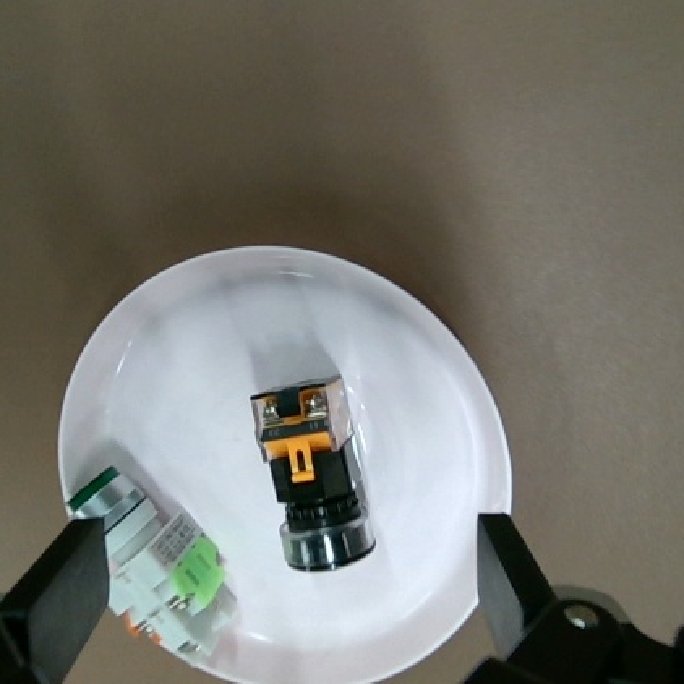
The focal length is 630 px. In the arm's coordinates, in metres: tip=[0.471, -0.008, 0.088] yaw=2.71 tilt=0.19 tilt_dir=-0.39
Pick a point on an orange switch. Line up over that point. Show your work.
Orange switch: at (308, 465)
Going straight down, the gripper lands at: (334, 440)
Error right in the image ≈ -0.008 m
Error up in the image ≈ -0.009 m
Image right, in the arm's axes = (cos(yaw), sin(yaw)) = (cos(2.71), sin(2.71)) = (-0.908, 0.418)
Image up, in the arm's axes = (-sin(yaw), cos(yaw)) = (-0.418, -0.908)
Move = error right · image right + error up · image up = -0.008 · (-0.908, 0.418) + (-0.009) · (-0.418, -0.908) = (0.011, 0.005) m
Target = tip + move = (0.471, -0.008) + (0.011, 0.005) = (0.482, -0.003) m
Distance to move = √(0.011² + 0.005²) = 0.012 m
Lined up to begin with (within 0.02 m)? 0.012 < 0.02, so yes
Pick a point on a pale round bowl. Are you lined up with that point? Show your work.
Pale round bowl: at (216, 346)
Going straight down, the gripper lands at: (334, 440)
Error right in the image ≈ -0.055 m
Error up in the image ≈ 0.028 m
Image right, in the arm's axes = (cos(yaw), sin(yaw)) = (cos(2.71), sin(2.71)) = (-0.908, 0.418)
Image up, in the arm's axes = (-sin(yaw), cos(yaw)) = (-0.418, -0.908)
Move = error right · image right + error up · image up = -0.055 · (-0.908, 0.418) + 0.028 · (-0.418, -0.908) = (0.038, -0.048) m
Target = tip + move = (0.471, -0.008) + (0.038, -0.048) = (0.509, -0.056) m
Distance to move = √(0.038² + (-0.048)²) = 0.061 m
Lined up (within 0.02 m)? 0.061 ≥ 0.02, so no
